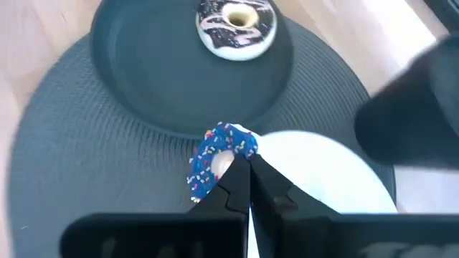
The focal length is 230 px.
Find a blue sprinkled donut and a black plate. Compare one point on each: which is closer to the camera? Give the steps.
Blue sprinkled donut: pixel (225, 138), depth ≈ 12.8 cm
Black plate: pixel (187, 89), depth ≈ 23.3 cm
Depths: 12.8 < 23.3
Answer: blue sprinkled donut
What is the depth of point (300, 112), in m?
0.257
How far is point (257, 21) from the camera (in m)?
0.233
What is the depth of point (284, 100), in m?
0.258
